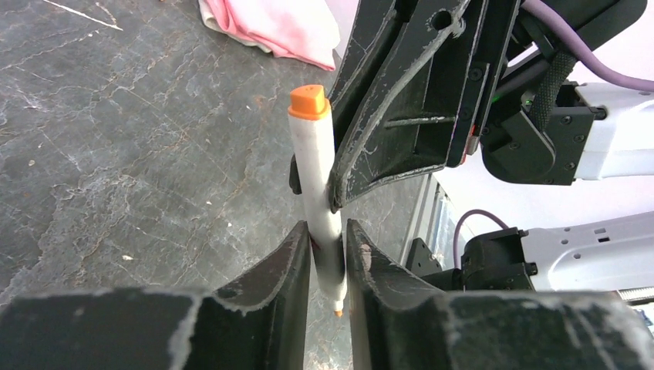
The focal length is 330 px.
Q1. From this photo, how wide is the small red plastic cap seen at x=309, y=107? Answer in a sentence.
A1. The small red plastic cap seen at x=309, y=107 is roughly 11 mm across.

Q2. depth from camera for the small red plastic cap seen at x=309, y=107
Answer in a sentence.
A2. Relative to the camera, the small red plastic cap seen at x=309, y=107 sits at a depth of 95 mm.

